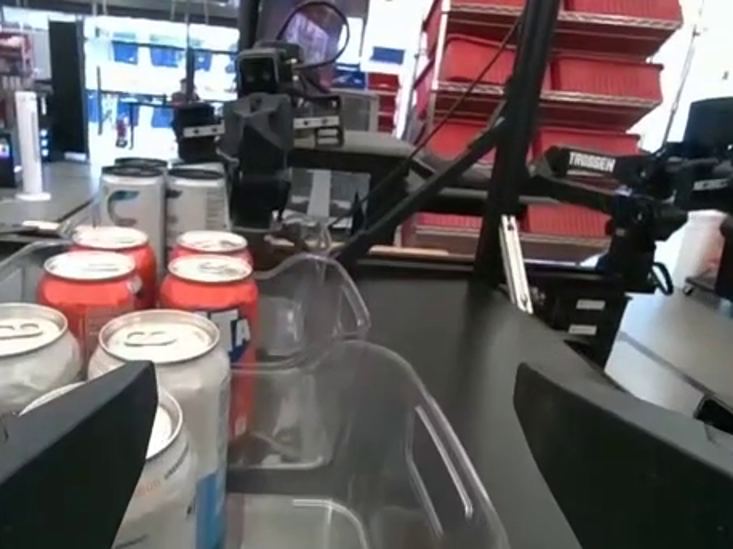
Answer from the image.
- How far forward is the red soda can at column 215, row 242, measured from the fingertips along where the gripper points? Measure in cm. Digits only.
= 26.8
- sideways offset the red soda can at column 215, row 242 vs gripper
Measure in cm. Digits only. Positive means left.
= 7.1
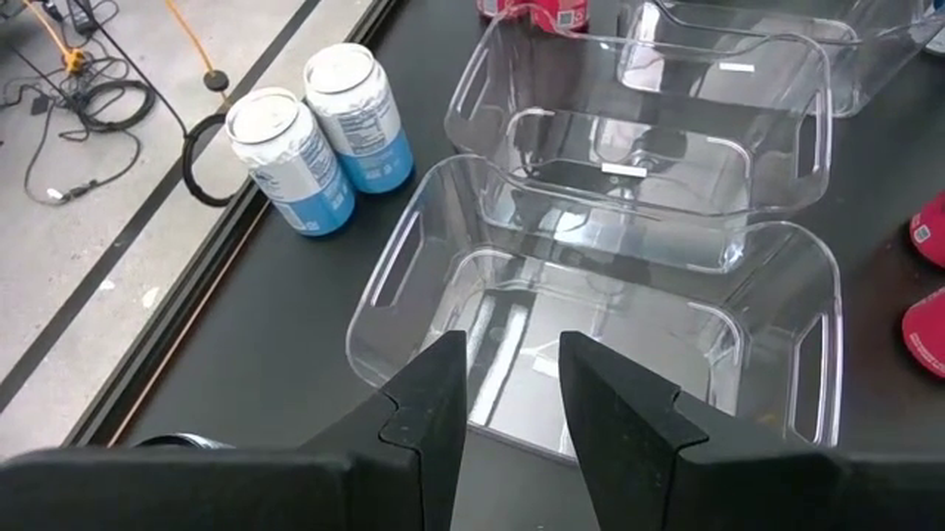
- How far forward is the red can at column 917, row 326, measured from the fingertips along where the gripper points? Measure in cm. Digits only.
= 20.2
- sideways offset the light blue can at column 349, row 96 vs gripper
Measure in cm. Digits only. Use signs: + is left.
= 10.6
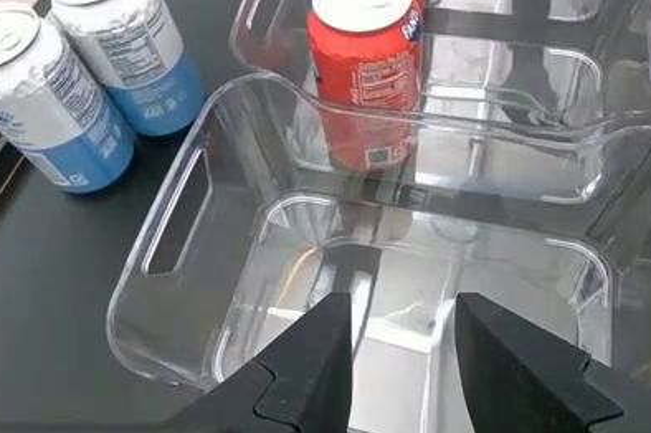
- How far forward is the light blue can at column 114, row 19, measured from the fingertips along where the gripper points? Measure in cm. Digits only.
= 24.0
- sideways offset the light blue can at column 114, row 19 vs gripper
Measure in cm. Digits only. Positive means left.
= 15.8
